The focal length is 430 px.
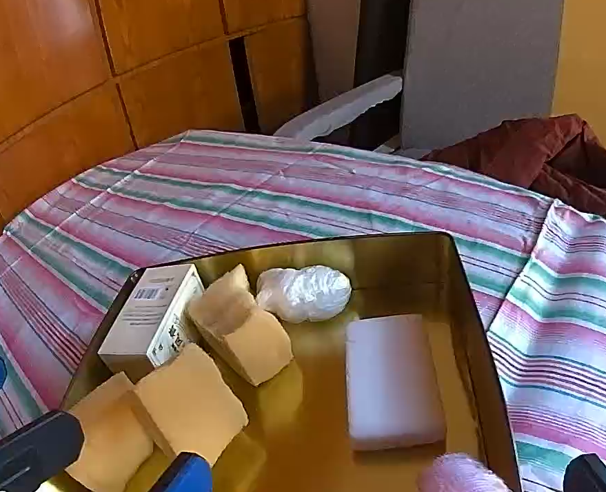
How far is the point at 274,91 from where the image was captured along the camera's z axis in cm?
135.2

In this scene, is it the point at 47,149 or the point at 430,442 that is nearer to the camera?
the point at 430,442

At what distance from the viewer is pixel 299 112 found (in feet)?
4.88

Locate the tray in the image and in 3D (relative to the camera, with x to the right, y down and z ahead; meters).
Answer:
[492,373], at (0.096, 0.063, 0.193)

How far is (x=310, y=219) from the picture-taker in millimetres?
469

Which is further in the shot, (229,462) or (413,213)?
(413,213)

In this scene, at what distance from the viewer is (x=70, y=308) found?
17.49 inches

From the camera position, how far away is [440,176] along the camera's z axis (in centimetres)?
49.8

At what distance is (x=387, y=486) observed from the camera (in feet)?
0.69

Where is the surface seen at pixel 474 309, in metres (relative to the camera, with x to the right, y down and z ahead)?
(0.100, 0.036, 0.232)

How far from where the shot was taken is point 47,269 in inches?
21.30

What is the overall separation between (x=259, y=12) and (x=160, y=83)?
1.381 feet

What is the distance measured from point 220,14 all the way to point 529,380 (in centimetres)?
123.1

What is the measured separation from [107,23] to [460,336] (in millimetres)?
1034

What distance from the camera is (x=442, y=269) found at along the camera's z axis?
0.32 meters

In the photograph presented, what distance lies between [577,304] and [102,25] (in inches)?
42.54

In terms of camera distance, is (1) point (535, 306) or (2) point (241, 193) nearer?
(1) point (535, 306)

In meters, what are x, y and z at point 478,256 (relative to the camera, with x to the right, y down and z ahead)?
(0.155, 0.006, 0.359)
